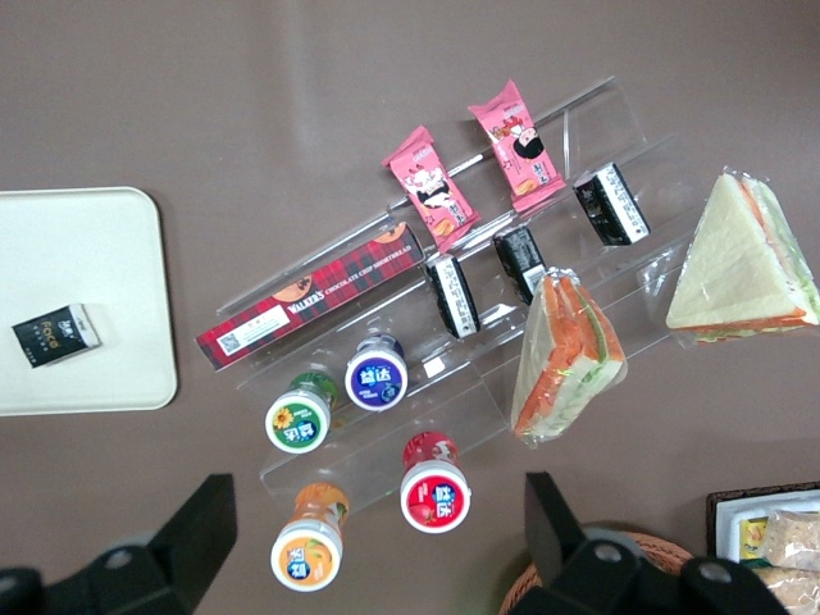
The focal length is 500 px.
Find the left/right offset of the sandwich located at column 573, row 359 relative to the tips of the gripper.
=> 122 mm to the right
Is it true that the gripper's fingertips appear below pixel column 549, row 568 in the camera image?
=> no
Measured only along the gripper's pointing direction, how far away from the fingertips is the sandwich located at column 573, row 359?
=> 201 mm
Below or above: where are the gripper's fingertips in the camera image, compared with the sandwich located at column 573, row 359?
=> below
